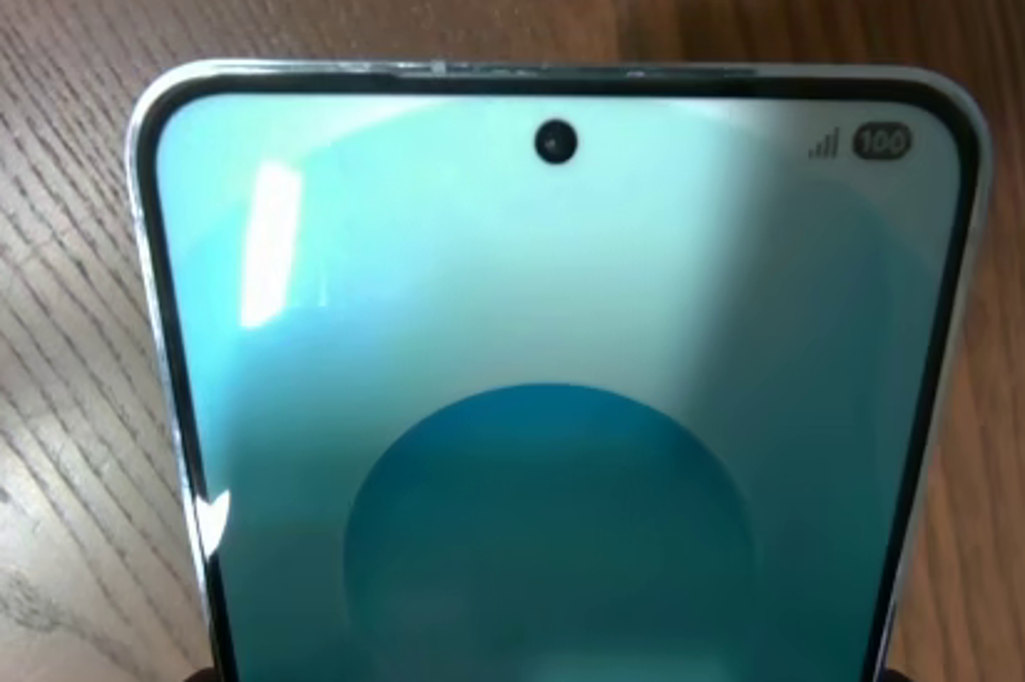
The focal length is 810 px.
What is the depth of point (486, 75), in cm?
6.3
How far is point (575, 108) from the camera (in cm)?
6.4
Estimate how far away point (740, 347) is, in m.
0.071
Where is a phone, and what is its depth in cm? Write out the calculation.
Pixel: (556, 297)
Edges: (182, 472), (919, 472)
Size in the image = 919 - 182 = 737 px
True size: about 6.9 cm
Depth = focal length * true size / size in the image = 810 * 6.9 / 737 = 7.6 cm
